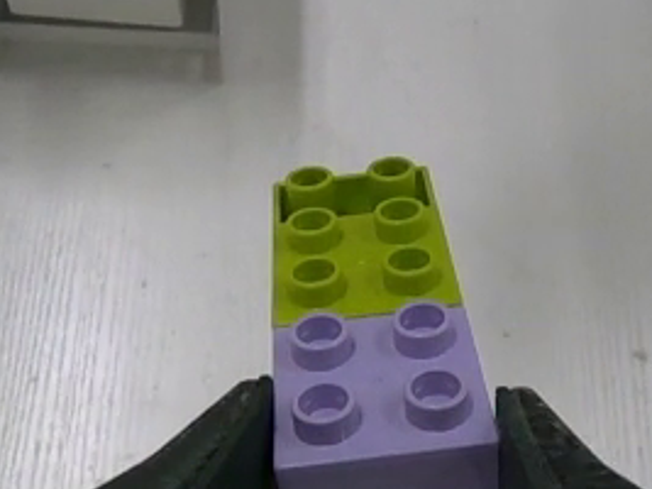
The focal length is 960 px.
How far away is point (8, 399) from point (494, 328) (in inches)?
7.89

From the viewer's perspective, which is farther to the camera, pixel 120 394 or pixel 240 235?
pixel 240 235

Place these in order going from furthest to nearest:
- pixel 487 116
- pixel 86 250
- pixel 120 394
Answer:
pixel 487 116, pixel 86 250, pixel 120 394

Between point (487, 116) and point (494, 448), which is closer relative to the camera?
point (494, 448)

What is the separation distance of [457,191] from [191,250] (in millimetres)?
123

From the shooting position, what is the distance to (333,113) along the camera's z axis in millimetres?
456

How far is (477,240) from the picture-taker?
16.88 inches

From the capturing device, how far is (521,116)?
0.461 metres

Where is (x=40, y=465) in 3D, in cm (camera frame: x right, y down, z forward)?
(-10.9, 8.5, 37.5)

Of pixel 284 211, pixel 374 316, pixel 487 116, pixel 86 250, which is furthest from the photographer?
pixel 487 116

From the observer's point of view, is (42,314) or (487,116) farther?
(487,116)

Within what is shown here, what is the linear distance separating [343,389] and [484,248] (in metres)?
0.297

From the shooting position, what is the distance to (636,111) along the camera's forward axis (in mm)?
466

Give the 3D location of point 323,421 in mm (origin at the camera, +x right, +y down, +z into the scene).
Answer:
(0, 25, 133)

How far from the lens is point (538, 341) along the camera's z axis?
408 millimetres

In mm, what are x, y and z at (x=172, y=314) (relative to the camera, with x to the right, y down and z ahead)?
(-63, 29, 406)

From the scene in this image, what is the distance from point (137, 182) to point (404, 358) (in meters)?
0.304

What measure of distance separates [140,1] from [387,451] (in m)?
0.338

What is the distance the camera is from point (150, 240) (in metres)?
0.421

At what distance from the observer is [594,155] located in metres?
0.453

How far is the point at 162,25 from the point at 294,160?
0.083m

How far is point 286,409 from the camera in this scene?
0.462 ft

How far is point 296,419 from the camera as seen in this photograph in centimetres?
13.5
